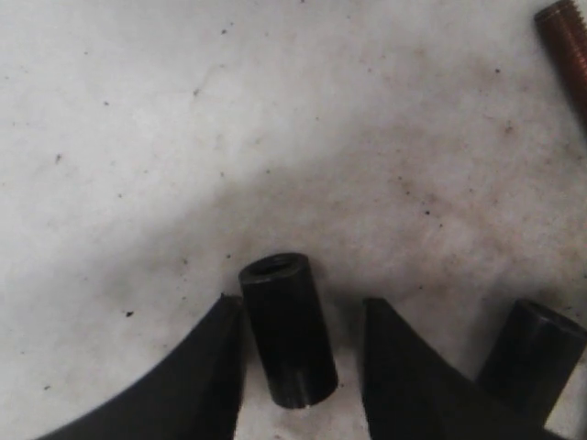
Input: How far away does the spot at 570,405 sit from the point where this was shot in metres?
Output: 0.128 metres
Input: What's the depth of the spot at 389,393 in this frame in metres?
Output: 0.088 metres
Input: The black sleeve seen at 286,331 is how far from the camera in metres?
Output: 0.105 metres
Input: Distance of the spot at 30,397 relative to the black sleeve seen at 286,331 in metres?
Output: 0.073 metres
Input: Give me the depth of the spot at 30,397. Use metres.
Output: 0.121 metres
Input: How far does the spot at 204,351 lie from the point of view of this shot in metres?
Output: 0.086 metres
Input: I want to know how far the spot at 306,79 is from the camera. Use metres.
Output: 0.110 metres
